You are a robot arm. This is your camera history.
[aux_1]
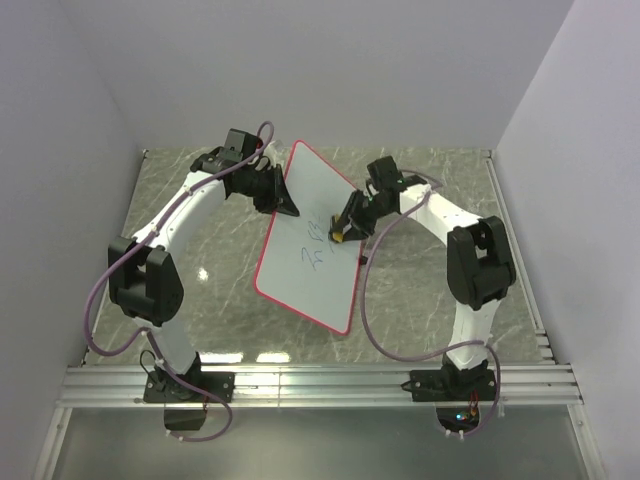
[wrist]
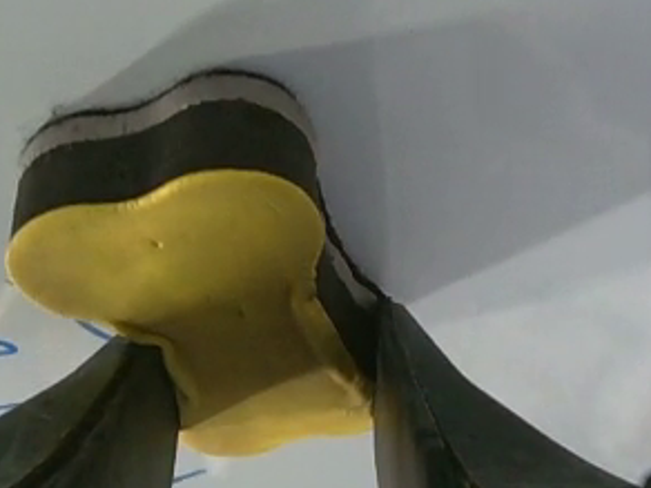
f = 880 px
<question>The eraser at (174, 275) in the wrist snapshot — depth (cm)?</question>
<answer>11.0</answer>
